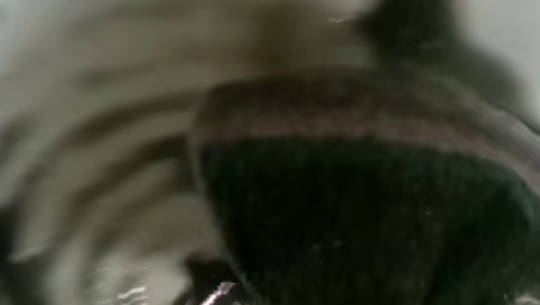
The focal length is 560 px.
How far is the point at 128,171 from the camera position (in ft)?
0.31

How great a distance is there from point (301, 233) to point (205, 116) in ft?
0.09

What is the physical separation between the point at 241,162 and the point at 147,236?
3.0 cm

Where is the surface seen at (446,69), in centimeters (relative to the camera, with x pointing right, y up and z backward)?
(2.7, 1.3, -8.3)

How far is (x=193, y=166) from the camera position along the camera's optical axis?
3.58 inches

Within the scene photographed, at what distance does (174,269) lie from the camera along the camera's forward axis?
0.10 metres

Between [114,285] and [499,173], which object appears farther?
[114,285]

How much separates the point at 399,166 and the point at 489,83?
0.083 ft

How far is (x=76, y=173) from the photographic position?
0.309ft

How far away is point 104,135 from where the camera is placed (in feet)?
0.30

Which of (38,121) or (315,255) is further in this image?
(38,121)

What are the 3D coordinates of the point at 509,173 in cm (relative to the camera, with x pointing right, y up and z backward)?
(3.3, -0.3, -7.4)

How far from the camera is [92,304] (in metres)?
0.10

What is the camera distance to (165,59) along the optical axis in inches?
3.39

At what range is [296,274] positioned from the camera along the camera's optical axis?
0.07 meters

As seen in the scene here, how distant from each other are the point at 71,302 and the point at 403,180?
6.5cm

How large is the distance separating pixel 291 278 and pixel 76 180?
43 mm

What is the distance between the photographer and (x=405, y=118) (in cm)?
7.3

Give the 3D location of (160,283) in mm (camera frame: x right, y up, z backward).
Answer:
(-18, -23, -101)

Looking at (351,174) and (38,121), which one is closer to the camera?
(351,174)
